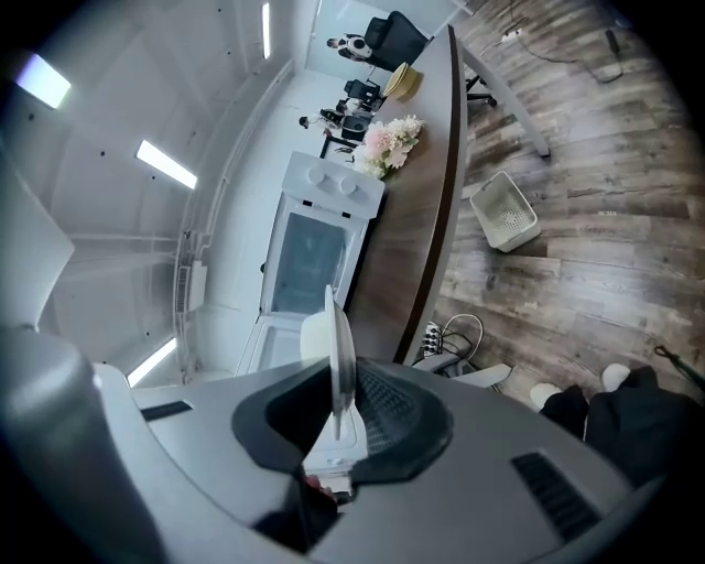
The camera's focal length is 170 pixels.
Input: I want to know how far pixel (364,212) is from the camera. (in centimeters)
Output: 40.4 centimeters
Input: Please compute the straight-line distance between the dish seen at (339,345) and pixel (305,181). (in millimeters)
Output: 373 millimeters
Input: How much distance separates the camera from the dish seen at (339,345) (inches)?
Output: 3.9 inches
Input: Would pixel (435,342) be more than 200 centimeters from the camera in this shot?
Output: no
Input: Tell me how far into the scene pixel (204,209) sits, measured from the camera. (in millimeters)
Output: 2496 millimeters
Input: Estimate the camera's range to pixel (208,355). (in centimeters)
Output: 325.5 centimeters
